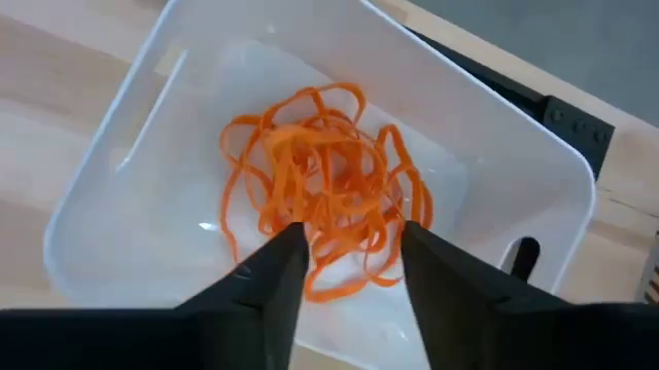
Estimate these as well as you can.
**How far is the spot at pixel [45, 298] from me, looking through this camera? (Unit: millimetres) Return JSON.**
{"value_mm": 176}

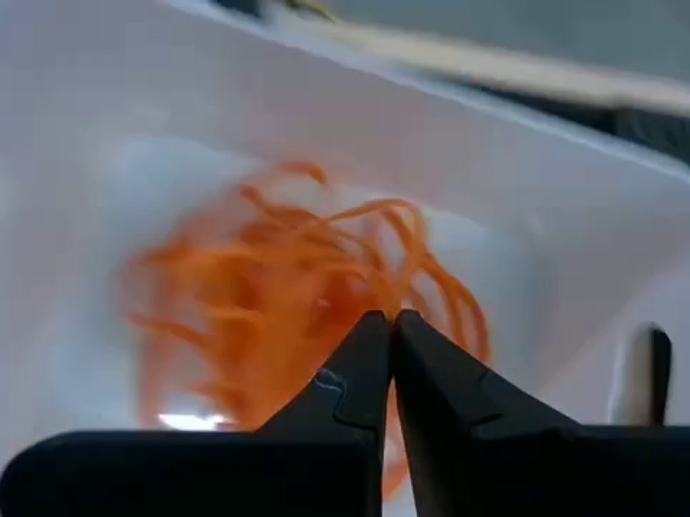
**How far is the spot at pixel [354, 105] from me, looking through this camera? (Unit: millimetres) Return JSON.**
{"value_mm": 130}

